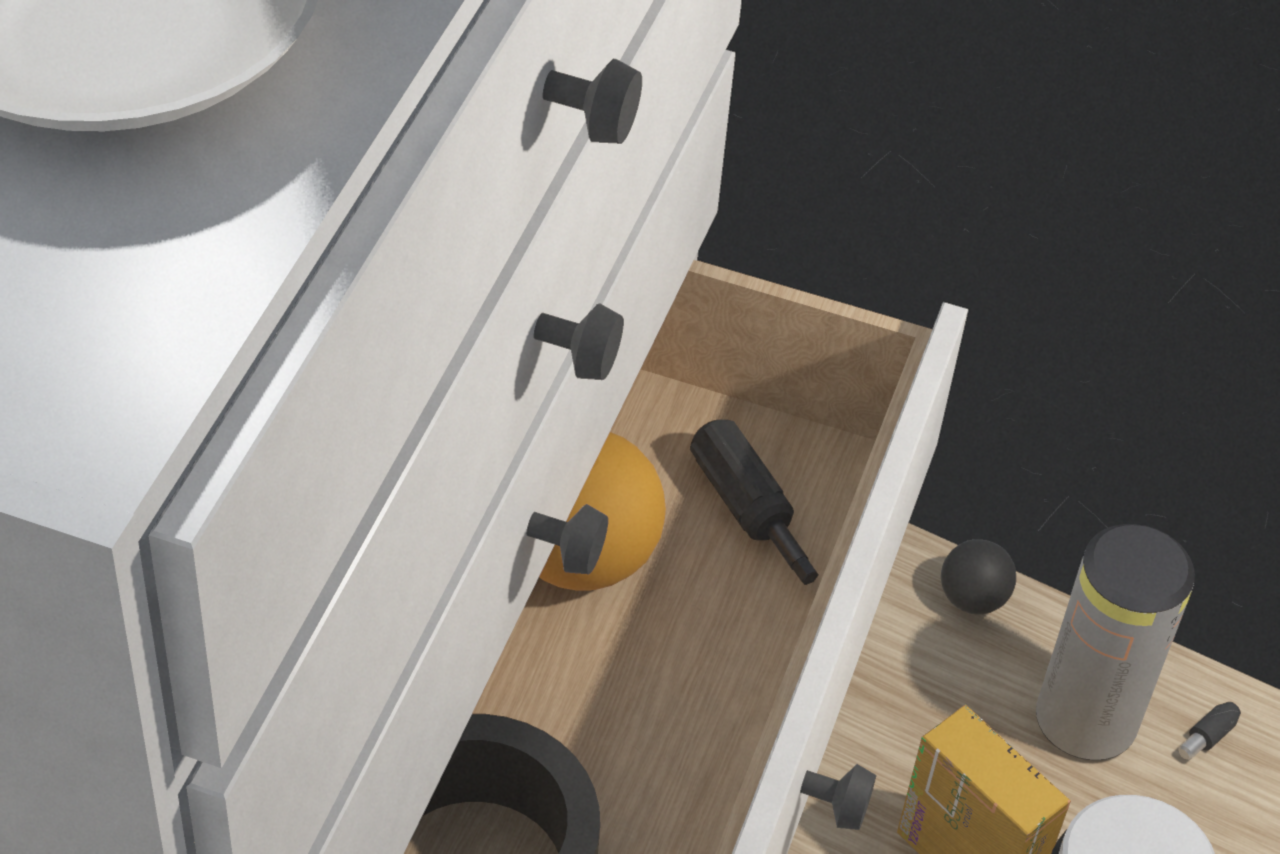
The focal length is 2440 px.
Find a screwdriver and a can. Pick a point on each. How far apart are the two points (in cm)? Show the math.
Screwdriver: pixel (749, 490), depth ≈ 114.7 cm
Can: pixel (1114, 640), depth ≈ 116.2 cm
Difference in the image plane ≈ 18.9 cm
Depth difference = 116.2 - 114.7 = 1.5 cm
Total distance = sqrt(difference in the image plane^2 + depth difference^2) = sqrt(18.9^2 + 1.5^2) = 19.0 cm
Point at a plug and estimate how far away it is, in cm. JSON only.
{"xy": [1210, 729], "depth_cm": 124.1}
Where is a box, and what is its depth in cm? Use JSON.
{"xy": [978, 794], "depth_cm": 112.6}
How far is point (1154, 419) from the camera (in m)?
2.488
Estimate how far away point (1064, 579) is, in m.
2.344
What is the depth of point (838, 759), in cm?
123.3
